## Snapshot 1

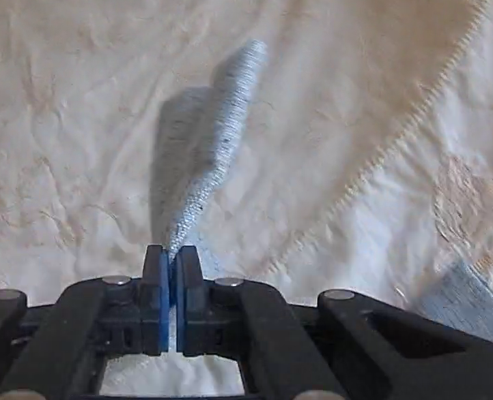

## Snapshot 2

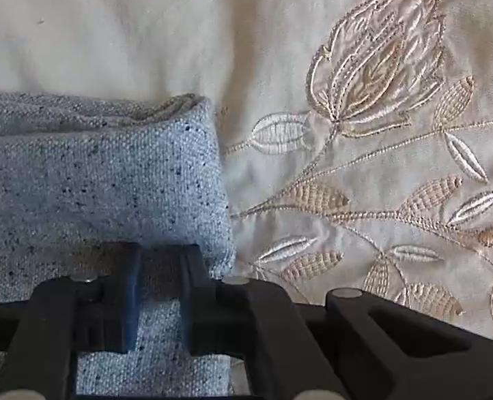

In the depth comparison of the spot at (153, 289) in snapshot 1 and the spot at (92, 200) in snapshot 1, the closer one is the spot at (153, 289) in snapshot 1.
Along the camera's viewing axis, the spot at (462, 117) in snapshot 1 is 33.6 cm out.
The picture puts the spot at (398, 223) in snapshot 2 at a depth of 14.2 cm.
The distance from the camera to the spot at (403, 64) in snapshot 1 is 39.3 cm.
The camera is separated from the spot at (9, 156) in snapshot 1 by 63.1 cm.
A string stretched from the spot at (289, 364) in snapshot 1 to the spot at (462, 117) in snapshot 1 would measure 31.4 cm.
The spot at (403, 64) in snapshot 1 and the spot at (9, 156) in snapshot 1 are 51.0 cm apart.
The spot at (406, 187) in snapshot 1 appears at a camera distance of 35.1 cm.
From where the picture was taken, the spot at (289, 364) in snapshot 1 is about 7.1 cm away.
